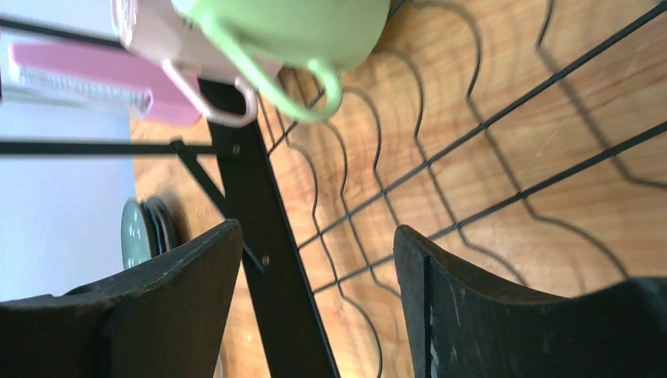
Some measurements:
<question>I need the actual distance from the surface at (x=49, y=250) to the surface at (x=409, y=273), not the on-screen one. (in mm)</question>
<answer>890 millimeters</answer>
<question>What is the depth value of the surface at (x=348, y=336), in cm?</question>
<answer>27 centimeters</answer>
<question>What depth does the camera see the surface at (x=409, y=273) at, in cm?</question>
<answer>12 centimeters</answer>
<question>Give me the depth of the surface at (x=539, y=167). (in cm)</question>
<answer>17 centimeters</answer>
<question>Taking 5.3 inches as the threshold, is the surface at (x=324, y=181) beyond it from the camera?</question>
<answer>yes</answer>
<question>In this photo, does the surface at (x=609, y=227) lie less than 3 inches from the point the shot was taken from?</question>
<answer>no</answer>
